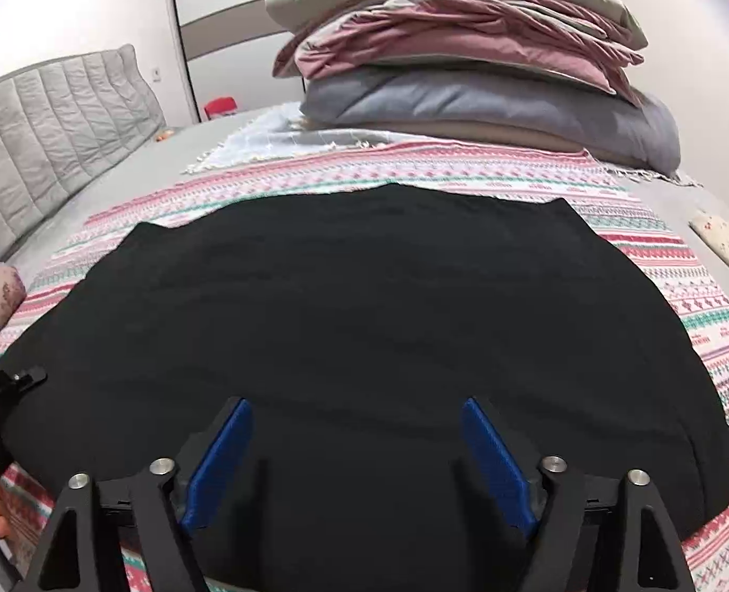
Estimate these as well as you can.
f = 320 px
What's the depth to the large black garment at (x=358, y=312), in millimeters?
240 mm
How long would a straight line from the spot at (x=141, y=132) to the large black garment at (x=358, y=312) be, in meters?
1.568 m
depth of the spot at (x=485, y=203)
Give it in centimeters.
32.7 cm
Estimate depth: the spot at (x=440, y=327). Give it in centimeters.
22.5 cm
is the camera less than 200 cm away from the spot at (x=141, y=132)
yep
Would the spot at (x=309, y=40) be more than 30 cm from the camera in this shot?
yep
